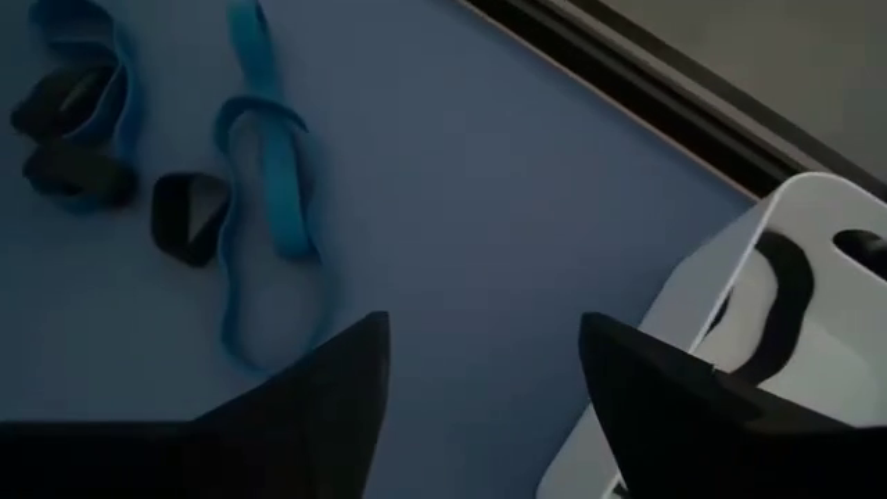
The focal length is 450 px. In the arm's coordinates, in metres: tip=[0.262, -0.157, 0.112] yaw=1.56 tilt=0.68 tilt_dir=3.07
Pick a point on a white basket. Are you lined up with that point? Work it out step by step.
White basket: pixel (833, 376)
Spot straight below the gripper: (454, 366)
Offset right in the image ≈ 0.201 m
Offset up in the image ≈ -0.004 m
Image right, in the arm's axes = (cos(yaw), sin(yaw)) = (cos(1.56), sin(1.56)) = (0.011, 1.000)
Image up, in the arm's axes = (-sin(yaw), cos(yaw)) = (-1.000, 0.011)
Move = offset right × image right + offset up × image up = 0.201 × (0.011, 1.000) + (-0.004) × (-1.000, 0.011) = (0.006, 0.201) m
New position = tip + move = (0.262, -0.157) + (0.006, 0.201) = (0.268, 0.044) m
Length of the move = √(0.006² + 0.201²) = 0.201 m
Lined up (within 0.02 m)? 0.201 ≥ 0.02, so no
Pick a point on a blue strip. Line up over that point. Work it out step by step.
Blue strip: pixel (65, 42)
Spot straight below the gripper: (454, 366)
Offset right in the image ≈ -0.222 m
Offset up in the image ≈ 0.175 m
Image right, in the arm's axes = (cos(yaw), sin(yaw)) = (cos(1.56), sin(1.56)) = (0.011, 1.000)
Image up, in the arm's axes = (-sin(yaw), cos(yaw)) = (-1.000, 0.011)
Move = offset right × image right + offset up × image up = -0.222 × (0.011, 1.000) + 0.175 × (-1.000, 0.011) = (-0.177, -0.220) m
New position = tip + move = (0.262, -0.157) + (-0.177, -0.220) = (0.085, -0.377) m
Length of the move = √((-0.177)² + (-0.220)²) = 0.282 m
Lined up already (within 0.02 m)? 0.282 ≥ 0.02, so no
